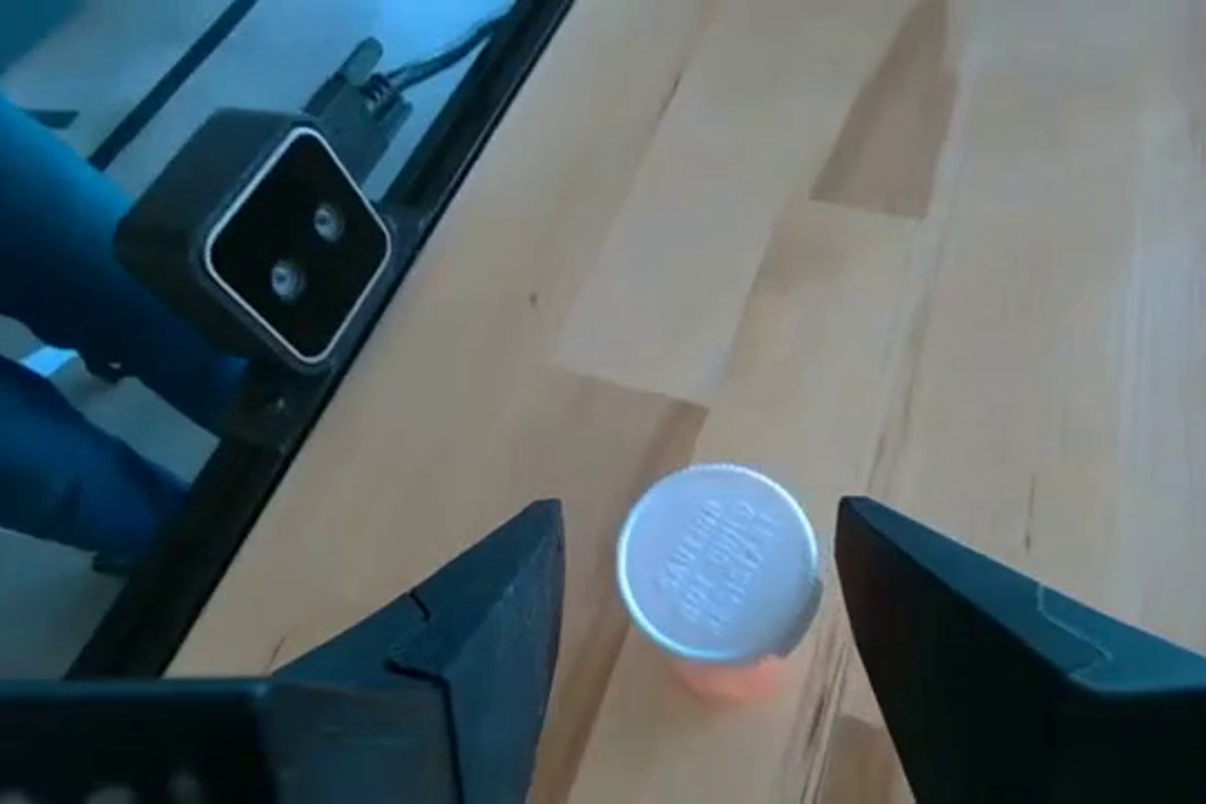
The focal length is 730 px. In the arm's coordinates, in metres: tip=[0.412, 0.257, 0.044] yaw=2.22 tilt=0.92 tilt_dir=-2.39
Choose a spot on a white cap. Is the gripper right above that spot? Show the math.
White cap: pixel (715, 559)
Spot straight below the gripper: (714, 526)
Error right in the picture ≈ 0.000 m
Error up in the picture ≈ -0.010 m
Picture right, in the arm's axes = (cos(yaw), sin(yaw)) = (cos(2.22), sin(2.22)) = (-0.605, 0.797)
Picture up, in the arm's axes = (-sin(yaw), cos(yaw)) = (-0.797, -0.605)
Move = error right · picture right + error up · picture up = 0.000 · (-0.605, 0.797) + (-0.010) · (-0.797, -0.605) = (0.008, 0.006) m
Goal = tip + move = (0.412, 0.257) + (0.008, 0.006) = (0.420, 0.263) m
Distance to move = √(0.008² + 0.006²) = 0.010 m
Lined up (within 0.02 m)? 0.010 < 0.02, so yes
